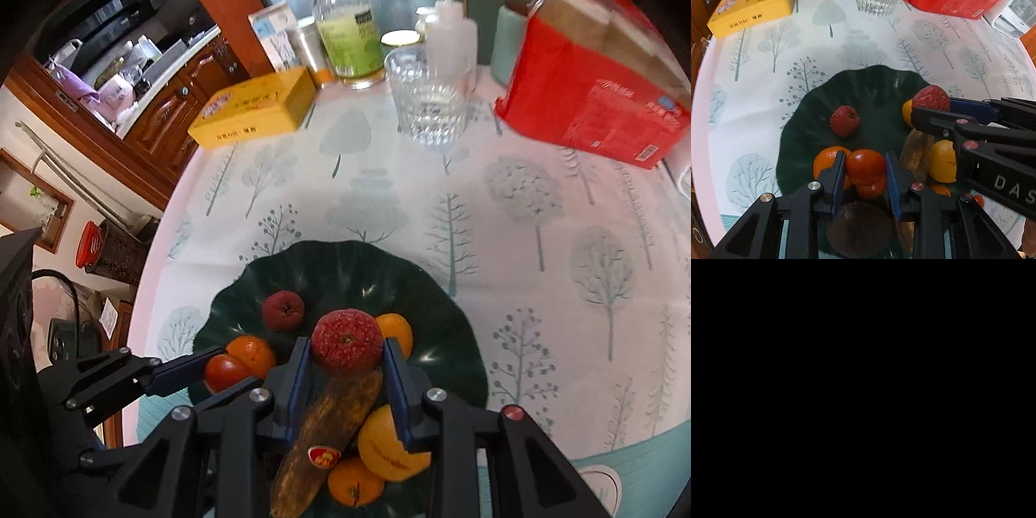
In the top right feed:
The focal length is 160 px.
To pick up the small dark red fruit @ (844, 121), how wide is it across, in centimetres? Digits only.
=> 3.3
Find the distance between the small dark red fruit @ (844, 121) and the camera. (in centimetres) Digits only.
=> 16.2
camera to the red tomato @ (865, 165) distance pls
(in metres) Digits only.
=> 0.105
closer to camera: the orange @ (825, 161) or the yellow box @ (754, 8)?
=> orange
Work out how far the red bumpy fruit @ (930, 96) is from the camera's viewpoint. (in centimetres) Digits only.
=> 11.9
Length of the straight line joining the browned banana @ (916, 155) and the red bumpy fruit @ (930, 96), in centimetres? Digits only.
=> 6.0
